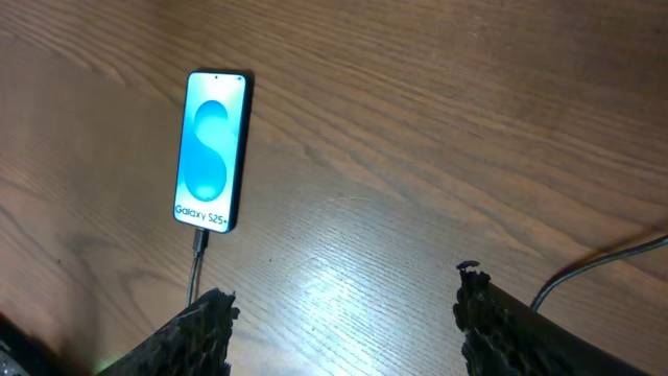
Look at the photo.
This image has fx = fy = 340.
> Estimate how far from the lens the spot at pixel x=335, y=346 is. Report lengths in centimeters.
Around 30.9 cm.
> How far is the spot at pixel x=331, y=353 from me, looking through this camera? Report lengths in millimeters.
The camera is 311 mm from the spot at pixel x=331, y=353.
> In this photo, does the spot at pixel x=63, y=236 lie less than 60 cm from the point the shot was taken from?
yes
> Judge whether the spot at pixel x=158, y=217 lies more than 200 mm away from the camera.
yes
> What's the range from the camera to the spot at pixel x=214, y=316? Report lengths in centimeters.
Roughly 8.5 cm.
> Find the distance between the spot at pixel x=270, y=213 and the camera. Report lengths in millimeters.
326 mm, roughly.
